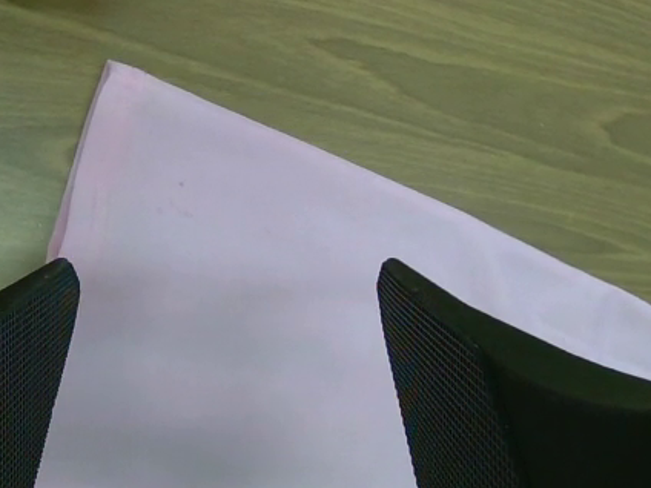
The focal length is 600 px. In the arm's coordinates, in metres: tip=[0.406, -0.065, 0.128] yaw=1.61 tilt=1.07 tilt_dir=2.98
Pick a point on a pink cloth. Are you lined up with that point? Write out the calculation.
Pink cloth: at (226, 424)
Spot straight below the gripper: (146, 283)
Gap right in the image ≈ 0.036 m
Gap up in the image ≈ -0.059 m
Image right, in the arm's axes = (cos(yaw), sin(yaw)) = (cos(1.61), sin(1.61)) = (-0.039, 0.999)
Image up, in the arm's axes = (-sin(yaw), cos(yaw)) = (-0.999, -0.039)
Move = gap right × image right + gap up × image up = 0.036 × (-0.039, 0.999) + (-0.059) × (-0.999, -0.039) = (0.058, 0.038) m
Goal = tip + move = (0.406, -0.065) + (0.058, 0.038) = (0.464, -0.027) m
Distance to move = √(0.058² + 0.038²) = 0.069 m
Lined up (within 0.02 m)? 0.069 ≥ 0.02, so no
